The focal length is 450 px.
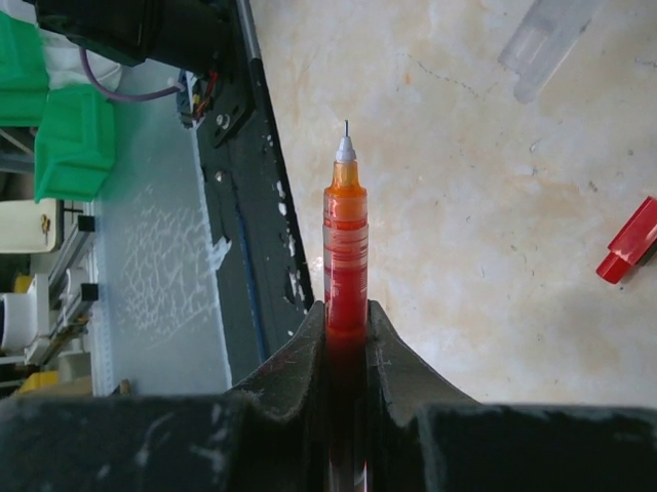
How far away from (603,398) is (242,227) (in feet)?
0.975

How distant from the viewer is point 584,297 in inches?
6.81

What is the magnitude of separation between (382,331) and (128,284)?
57.8cm

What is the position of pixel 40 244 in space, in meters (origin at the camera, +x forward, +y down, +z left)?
(3.314, -0.012, 2.045)

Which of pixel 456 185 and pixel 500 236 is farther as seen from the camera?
pixel 456 185

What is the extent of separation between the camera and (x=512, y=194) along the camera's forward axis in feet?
0.657

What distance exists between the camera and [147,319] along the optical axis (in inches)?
21.81

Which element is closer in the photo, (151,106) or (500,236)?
(500,236)

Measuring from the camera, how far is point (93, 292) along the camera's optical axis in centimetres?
72.4

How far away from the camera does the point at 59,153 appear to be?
2.151ft

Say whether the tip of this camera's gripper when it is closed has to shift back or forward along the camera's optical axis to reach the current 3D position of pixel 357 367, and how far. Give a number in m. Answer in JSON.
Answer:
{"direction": "back", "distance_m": 0.047}

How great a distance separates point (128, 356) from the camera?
1.975 feet

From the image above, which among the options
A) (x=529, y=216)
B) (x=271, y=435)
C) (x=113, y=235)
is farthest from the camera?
(x=113, y=235)

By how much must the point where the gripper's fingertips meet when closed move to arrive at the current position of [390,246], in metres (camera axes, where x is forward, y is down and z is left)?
(0.110, -0.021, -0.029)

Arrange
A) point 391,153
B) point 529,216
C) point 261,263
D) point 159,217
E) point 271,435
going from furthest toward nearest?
point 159,217 > point 261,263 > point 391,153 > point 529,216 > point 271,435

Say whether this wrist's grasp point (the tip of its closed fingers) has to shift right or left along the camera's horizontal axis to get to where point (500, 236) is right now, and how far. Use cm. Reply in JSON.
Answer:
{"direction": "right", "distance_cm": 7.3}

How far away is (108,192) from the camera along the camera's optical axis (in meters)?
0.712

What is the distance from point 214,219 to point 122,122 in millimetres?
351

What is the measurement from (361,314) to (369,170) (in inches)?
7.34

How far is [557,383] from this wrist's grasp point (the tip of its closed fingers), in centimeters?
10.1

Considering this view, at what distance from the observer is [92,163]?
26.81 inches

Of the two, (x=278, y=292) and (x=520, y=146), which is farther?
(x=278, y=292)

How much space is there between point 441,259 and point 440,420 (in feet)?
0.668

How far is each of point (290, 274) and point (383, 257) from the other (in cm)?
9.5

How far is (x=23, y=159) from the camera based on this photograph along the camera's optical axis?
3.265 meters

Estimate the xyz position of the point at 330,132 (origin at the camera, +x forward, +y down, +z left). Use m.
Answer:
(0.308, -0.078, -0.002)

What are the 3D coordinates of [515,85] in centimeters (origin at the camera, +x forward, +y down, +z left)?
(20.1, -7.5, -8.8)
